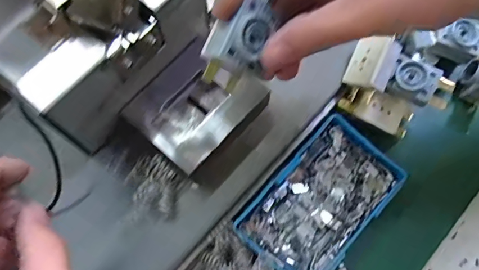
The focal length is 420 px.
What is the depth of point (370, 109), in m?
0.314
